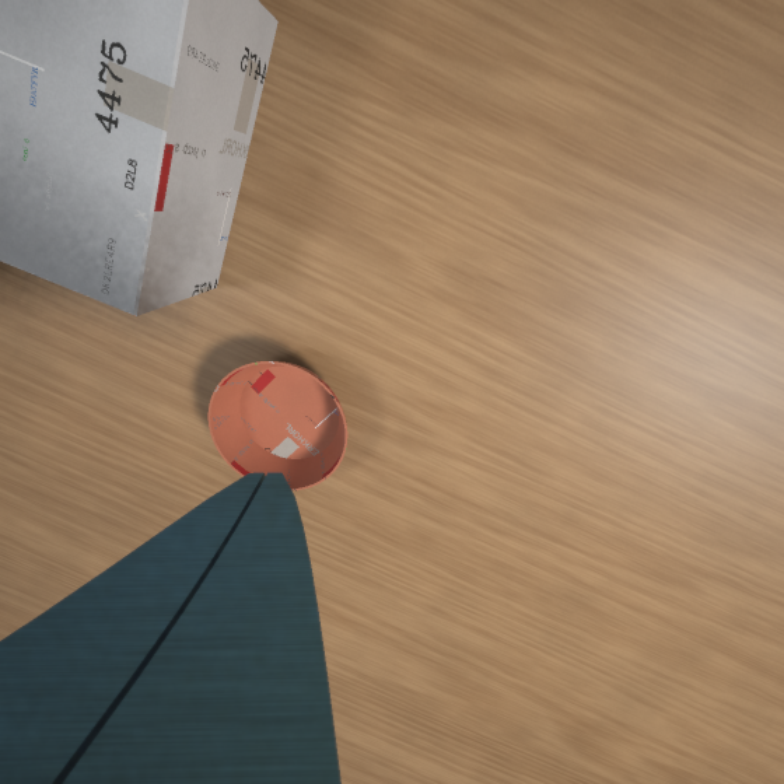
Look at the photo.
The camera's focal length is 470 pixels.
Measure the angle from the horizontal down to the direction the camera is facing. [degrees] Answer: Approx. 67°
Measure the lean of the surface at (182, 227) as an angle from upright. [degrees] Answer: Approx. 0°
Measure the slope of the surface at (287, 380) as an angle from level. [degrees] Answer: Approx. 0°
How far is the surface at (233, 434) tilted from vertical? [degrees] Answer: Approx. 23°
